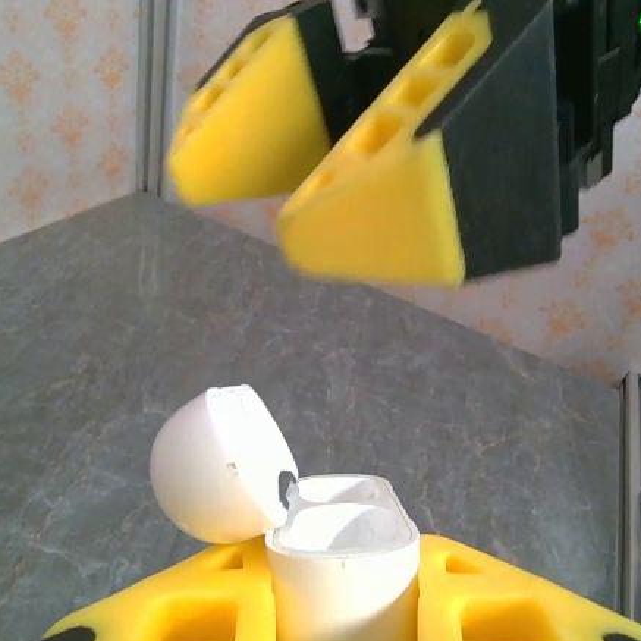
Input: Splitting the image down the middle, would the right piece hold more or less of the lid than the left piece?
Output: less
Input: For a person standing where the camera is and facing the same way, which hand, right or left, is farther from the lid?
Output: right
